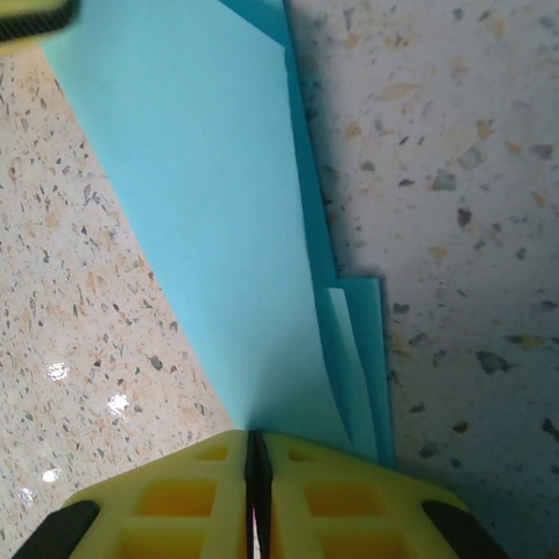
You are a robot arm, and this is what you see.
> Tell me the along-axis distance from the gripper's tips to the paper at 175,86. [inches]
0.9
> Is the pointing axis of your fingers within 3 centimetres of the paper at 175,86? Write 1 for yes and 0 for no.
0
